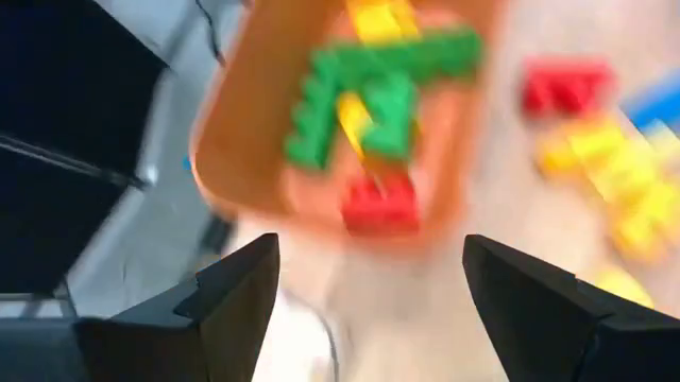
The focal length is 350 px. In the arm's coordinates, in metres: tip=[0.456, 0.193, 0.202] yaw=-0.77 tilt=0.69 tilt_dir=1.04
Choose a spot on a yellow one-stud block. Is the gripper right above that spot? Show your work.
Yellow one-stud block: pixel (353, 113)
Spot straight below the gripper: (401, 287)
Gap right in the picture ≈ -0.032 m
Gap up in the picture ≈ 0.147 m
Picture right, in the arm's axes = (cos(yaw), sin(yaw)) = (cos(-0.77), sin(-0.77)) = (0.718, -0.696)
Picture up, in the arm's axes = (-sin(yaw), cos(yaw)) = (0.696, 0.718)
Move = gap right * picture right + gap up * picture up = -0.032 * (0.718, -0.696) + 0.147 * (0.696, 0.718) = (0.079, 0.128) m
New position = tip + move = (0.456, 0.193) + (0.079, 0.128) = (0.535, 0.321) m
Distance to move = sqrt(0.079^2 + 0.128^2) = 0.150 m
Lined up (within 0.02 m)? 0.150 >= 0.02, so no
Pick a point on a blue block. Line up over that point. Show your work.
Blue block: pixel (655, 104)
Spot straight below the gripper: (401, 287)
Gap right in the picture ≈ 0.216 m
Gap up in the picture ≈ 0.141 m
Picture right, in the arm's axes = (cos(yaw), sin(yaw)) = (cos(-0.77), sin(-0.77)) = (0.718, -0.696)
Picture up, in the arm's axes = (-sin(yaw), cos(yaw)) = (0.696, 0.718)
Move = gap right * picture right + gap up * picture up = 0.216 * (0.718, -0.696) + 0.141 * (0.696, 0.718) = (0.253, -0.049) m
New position = tip + move = (0.456, 0.193) + (0.253, -0.049) = (0.709, 0.144) m
Distance to move = sqrt(0.253^2 + (-0.049)^2) = 0.258 m
Lined up before moving (within 0.02 m)? 0.258 >= 0.02, so no
